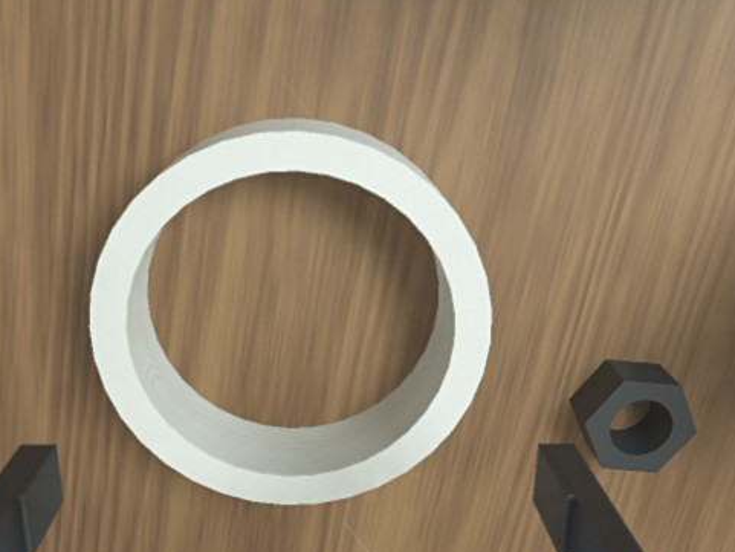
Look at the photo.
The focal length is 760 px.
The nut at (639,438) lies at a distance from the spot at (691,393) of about 1.9 cm.
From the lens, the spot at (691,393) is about 21.4 cm away.
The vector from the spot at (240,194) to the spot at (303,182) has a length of 1.6 cm.
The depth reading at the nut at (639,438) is 21.0 cm.
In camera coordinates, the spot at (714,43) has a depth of 18.5 cm.
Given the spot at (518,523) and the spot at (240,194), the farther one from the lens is the spot at (518,523).
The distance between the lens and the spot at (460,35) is 18.0 cm.
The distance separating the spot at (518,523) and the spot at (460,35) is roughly 13.7 cm.
